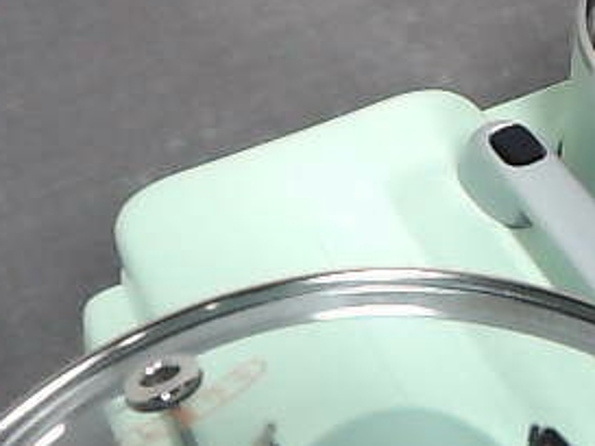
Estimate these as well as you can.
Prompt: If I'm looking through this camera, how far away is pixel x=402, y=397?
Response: approx. 19.1 cm

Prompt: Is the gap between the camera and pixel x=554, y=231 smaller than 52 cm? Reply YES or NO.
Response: YES

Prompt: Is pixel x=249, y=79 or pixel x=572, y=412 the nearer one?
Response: pixel x=572, y=412

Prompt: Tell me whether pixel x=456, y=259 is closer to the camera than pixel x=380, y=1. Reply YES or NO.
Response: YES

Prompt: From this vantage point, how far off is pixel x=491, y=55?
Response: approx. 58.2 cm

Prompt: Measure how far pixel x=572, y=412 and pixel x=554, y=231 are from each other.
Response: approx. 15.0 cm

